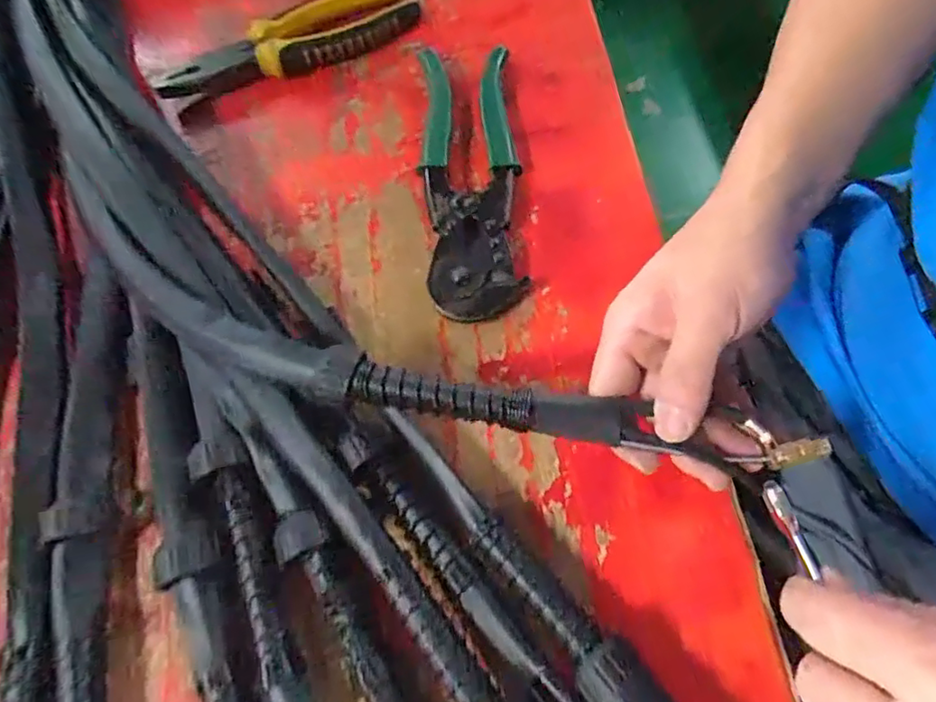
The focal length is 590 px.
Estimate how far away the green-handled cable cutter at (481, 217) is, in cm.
40.3
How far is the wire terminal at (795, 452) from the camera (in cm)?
28.4
